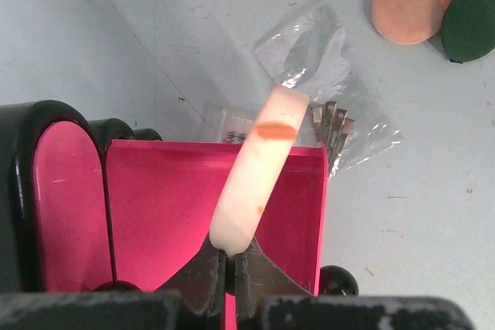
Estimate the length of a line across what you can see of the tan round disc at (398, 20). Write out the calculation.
Real span ≈ 5.0 cm
Edge pixels: (373, 20), (441, 20)
Span in the image = 441 − 373 = 68 px
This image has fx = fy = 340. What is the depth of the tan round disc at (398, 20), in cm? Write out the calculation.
Distance from the camera = focal length × real span ÷ span in the image = 340 × 5.0 ÷ 68 = 25.0 cm
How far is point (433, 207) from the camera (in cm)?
28.3
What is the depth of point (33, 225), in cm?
13.0
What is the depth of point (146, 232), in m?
0.232
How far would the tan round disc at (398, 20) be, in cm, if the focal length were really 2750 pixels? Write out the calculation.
Distance from the camera = focal length × real span ÷ span in the image = 2750 × 5.0 ÷ 68 = 202.2 cm
